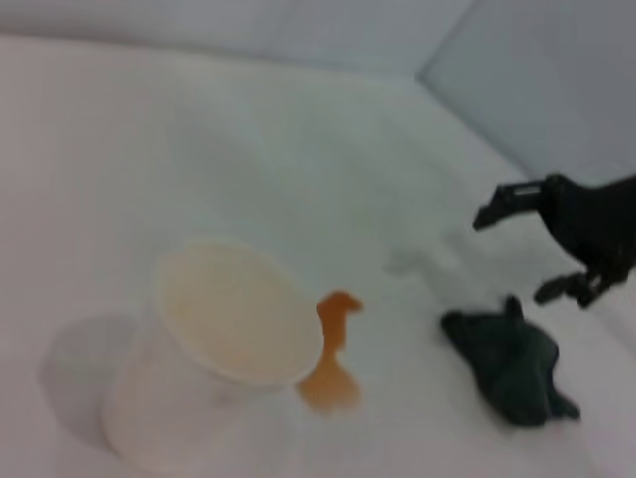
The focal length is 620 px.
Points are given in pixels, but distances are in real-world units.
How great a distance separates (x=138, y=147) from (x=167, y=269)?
21.1 centimetres

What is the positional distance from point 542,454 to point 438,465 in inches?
4.18

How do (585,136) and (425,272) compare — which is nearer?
(425,272)

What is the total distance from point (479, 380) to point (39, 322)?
294 millimetres

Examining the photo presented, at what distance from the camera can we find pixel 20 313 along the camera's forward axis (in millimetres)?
280

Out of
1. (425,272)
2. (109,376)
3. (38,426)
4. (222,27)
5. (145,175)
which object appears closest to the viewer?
(38,426)

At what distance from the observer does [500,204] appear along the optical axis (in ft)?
1.458

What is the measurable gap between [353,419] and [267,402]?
2.17 inches

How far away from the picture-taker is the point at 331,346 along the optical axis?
382mm

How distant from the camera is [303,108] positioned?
0.642m

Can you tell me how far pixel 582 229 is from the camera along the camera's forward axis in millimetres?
437

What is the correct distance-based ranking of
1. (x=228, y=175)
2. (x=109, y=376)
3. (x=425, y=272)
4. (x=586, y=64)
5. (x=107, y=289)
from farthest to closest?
1. (x=586, y=64)
2. (x=425, y=272)
3. (x=228, y=175)
4. (x=107, y=289)
5. (x=109, y=376)

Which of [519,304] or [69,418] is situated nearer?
[69,418]

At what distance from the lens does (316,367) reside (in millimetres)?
361

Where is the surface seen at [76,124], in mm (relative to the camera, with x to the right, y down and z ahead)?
(-158, -75, 406)

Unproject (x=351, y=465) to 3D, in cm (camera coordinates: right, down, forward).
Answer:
(1.7, 11.7, 32.2)

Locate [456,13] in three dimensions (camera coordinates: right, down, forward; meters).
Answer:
(0.201, -0.327, 0.911)

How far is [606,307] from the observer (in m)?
0.695

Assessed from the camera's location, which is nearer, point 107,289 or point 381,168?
point 107,289

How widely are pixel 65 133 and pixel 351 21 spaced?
44.0 cm

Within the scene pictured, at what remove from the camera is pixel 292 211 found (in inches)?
18.72

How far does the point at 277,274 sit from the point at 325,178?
0.289m

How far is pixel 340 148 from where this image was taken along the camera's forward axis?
618 mm
